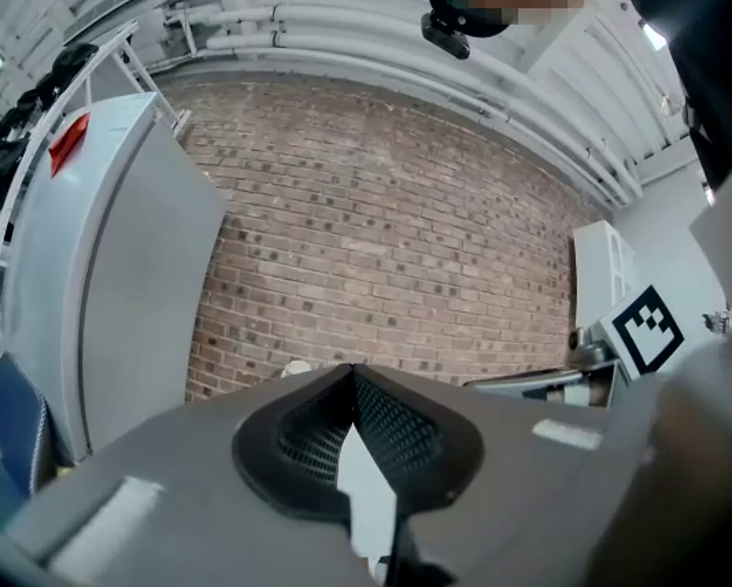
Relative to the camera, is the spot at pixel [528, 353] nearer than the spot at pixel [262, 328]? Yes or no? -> no
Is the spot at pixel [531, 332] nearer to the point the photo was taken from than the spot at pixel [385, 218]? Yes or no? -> no
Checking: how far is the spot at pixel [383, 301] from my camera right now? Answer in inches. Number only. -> 33.8
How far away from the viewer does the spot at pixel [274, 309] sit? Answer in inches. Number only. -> 30.4
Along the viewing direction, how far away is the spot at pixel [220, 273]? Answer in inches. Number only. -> 28.7
